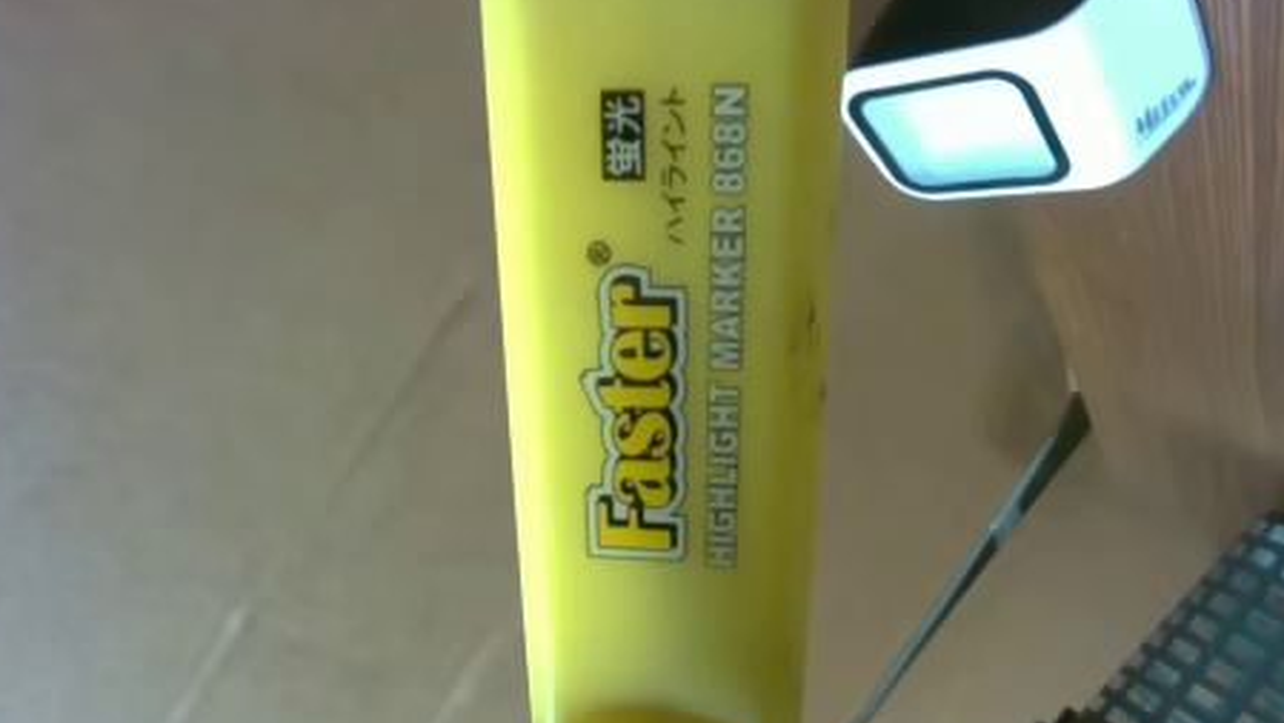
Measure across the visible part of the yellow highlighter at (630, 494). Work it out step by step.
Physical size ≈ 2.3 cm
Endpoints: (516, 494), (813, 494)
Size in pixels = 813 - 516 = 297 px
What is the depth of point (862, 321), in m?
0.656
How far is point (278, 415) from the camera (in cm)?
35.3
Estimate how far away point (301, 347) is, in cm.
34.4
